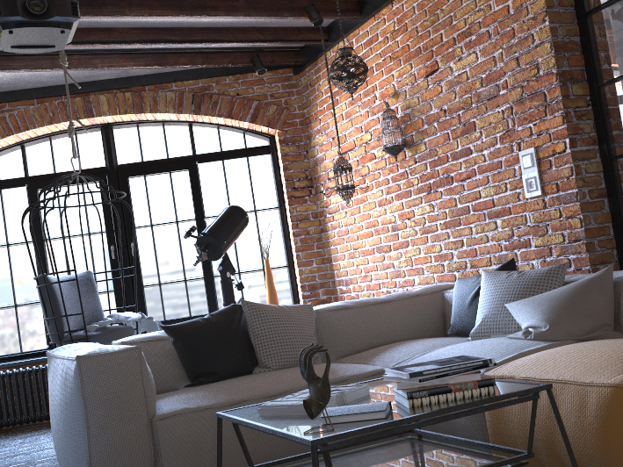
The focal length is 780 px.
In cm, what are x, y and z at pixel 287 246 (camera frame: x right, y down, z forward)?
(-21, 11, 678)

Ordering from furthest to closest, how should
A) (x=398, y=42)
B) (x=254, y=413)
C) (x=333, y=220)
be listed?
1. (x=333, y=220)
2. (x=398, y=42)
3. (x=254, y=413)

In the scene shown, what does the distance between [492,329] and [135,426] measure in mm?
1684

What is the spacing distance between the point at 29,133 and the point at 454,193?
3.65 meters

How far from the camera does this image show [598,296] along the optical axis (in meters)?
3.27

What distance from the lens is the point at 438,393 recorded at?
2165mm

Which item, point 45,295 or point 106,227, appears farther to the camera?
point 106,227

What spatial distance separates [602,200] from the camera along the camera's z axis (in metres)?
4.01

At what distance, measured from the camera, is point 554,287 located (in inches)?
141

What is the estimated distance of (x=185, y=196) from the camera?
44247 millimetres

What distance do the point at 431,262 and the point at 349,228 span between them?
1.13 m

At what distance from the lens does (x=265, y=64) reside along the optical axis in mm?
6350

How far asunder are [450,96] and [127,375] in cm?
275

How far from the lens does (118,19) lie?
5.20 m

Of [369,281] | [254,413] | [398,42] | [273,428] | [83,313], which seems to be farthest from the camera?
[369,281]

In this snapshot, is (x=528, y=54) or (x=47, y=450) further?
(x=47, y=450)

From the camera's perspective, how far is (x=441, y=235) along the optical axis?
5.04 meters

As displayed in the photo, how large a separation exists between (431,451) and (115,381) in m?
1.24

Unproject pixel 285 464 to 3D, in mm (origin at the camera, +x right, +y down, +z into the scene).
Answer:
(-110, 967, 3238)

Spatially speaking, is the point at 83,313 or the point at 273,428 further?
the point at 83,313

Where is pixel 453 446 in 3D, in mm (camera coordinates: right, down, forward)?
(462, 693, 2543)

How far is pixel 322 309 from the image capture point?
4230 mm

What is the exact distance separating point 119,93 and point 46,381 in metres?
2.45
